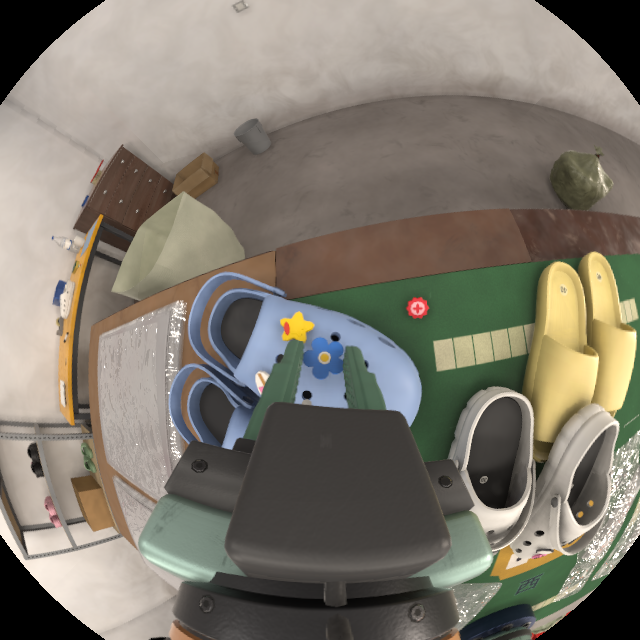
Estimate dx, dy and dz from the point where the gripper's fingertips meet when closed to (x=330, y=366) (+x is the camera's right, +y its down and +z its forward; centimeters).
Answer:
(0.5, 0.9, -0.3)

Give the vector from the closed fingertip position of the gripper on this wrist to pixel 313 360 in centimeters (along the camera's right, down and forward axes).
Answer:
(-0.7, 0.5, -0.2)

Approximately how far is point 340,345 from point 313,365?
0.97 inches

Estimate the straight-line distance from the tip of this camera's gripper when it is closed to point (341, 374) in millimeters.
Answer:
37

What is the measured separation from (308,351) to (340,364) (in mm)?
25

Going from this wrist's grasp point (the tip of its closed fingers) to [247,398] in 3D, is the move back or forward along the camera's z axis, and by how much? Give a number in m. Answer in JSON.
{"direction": "forward", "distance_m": 0.089}

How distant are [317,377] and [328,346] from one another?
0.024m

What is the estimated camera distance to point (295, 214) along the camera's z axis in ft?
4.274

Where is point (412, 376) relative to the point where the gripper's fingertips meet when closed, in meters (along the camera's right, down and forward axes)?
(0.083, 0.028, 0.033)

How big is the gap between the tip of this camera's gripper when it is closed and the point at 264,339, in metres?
0.062

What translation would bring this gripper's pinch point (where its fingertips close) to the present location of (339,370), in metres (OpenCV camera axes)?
(0.011, 0.012, -0.004)

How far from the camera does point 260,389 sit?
0.198m

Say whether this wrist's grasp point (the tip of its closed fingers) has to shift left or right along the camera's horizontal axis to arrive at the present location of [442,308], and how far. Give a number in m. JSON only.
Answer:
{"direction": "right", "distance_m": 0.147}

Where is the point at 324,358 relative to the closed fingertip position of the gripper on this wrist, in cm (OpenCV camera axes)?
(0.1, 0.3, -0.3)

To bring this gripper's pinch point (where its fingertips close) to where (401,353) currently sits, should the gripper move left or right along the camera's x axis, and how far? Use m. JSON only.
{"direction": "right", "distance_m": 0.077}

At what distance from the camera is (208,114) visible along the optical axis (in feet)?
4.228

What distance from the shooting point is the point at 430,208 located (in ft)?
3.392

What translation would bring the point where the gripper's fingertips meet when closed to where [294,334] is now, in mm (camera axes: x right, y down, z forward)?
(-24, -12, 29)

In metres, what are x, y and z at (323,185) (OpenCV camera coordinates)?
(0.022, -0.840, 1.284)

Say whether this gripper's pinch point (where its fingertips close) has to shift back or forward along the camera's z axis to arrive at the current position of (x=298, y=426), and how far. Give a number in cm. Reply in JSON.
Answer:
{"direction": "back", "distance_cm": 12.6}
